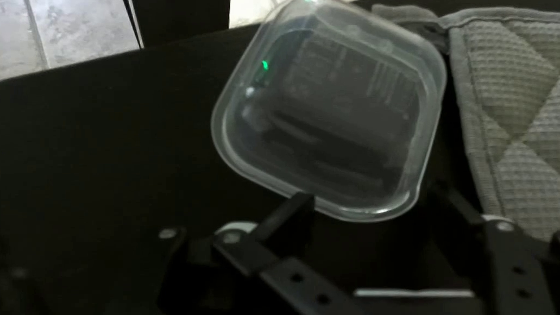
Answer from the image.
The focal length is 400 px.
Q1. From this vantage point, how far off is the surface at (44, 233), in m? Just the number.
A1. 0.144

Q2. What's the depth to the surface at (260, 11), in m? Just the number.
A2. 1.067

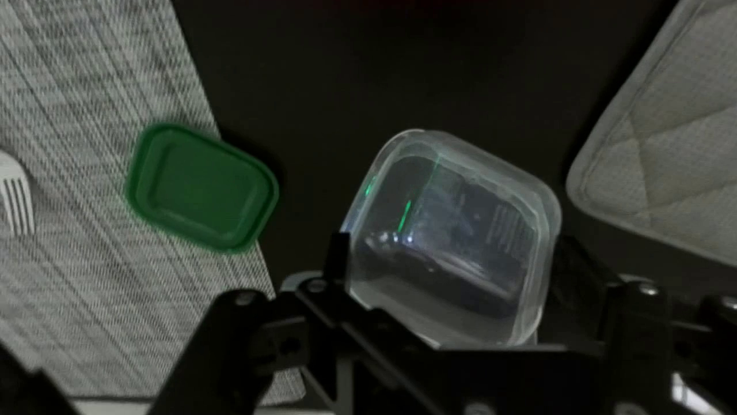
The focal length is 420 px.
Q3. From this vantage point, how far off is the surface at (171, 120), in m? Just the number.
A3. 0.258

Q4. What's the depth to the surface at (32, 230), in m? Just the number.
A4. 0.320

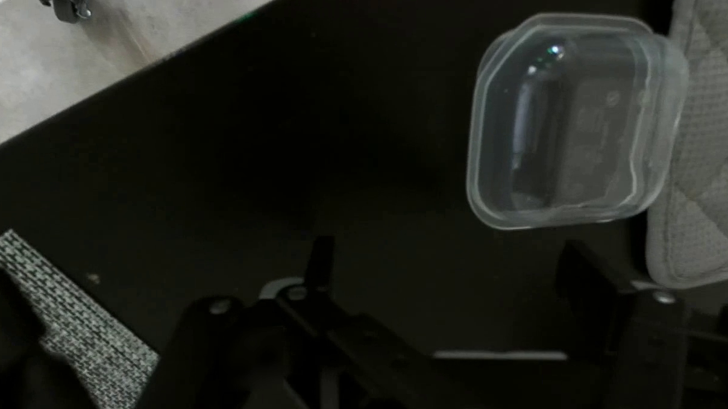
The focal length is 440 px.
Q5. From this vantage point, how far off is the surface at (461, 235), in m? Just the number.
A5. 0.204

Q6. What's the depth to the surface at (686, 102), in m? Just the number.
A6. 0.204

